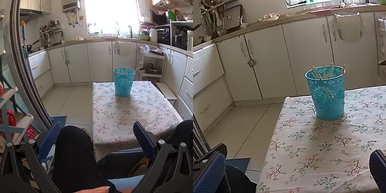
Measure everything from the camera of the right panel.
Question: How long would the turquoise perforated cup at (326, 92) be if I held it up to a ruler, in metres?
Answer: approx. 0.200 metres

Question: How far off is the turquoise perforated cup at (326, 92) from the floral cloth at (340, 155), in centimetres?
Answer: approx. 20.2 centimetres

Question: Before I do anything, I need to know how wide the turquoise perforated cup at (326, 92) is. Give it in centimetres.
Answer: approx. 11.5 centimetres

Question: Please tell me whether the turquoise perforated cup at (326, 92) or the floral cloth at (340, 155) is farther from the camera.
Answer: the turquoise perforated cup

